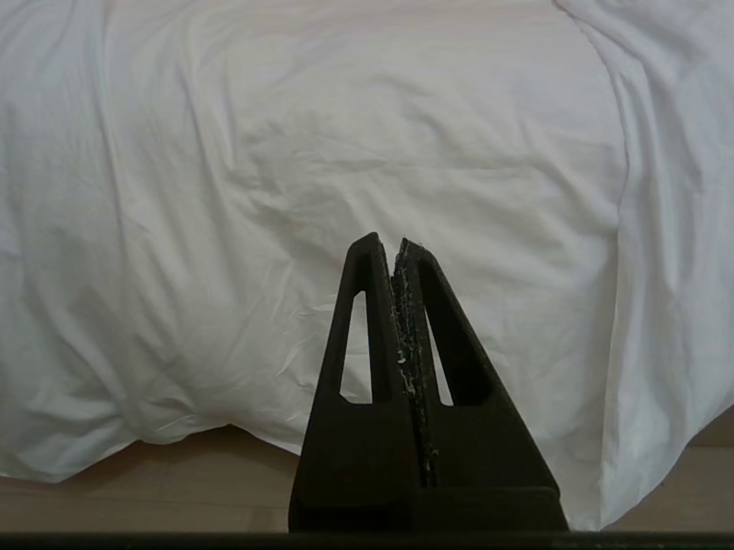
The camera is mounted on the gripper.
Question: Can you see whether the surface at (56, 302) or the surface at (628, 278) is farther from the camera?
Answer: surface at (56, 302)

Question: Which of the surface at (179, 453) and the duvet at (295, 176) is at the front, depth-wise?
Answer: duvet at (295, 176)

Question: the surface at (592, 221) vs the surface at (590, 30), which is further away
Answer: surface at (590, 30)

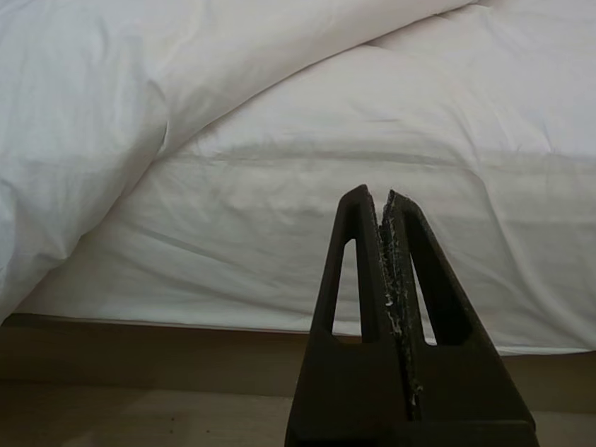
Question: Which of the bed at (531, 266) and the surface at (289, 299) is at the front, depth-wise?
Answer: bed at (531, 266)

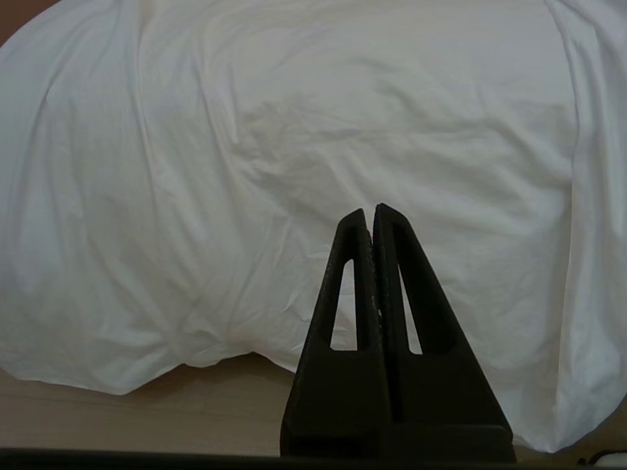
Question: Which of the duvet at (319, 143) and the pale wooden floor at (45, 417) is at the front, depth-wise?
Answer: duvet

